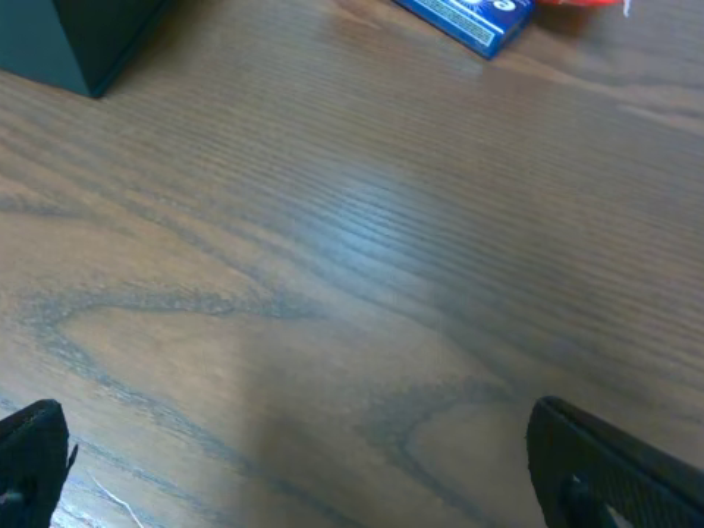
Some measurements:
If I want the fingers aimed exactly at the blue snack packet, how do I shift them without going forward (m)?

right 0.102 m / up 0.083 m

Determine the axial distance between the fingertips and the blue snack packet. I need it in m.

0.216 m

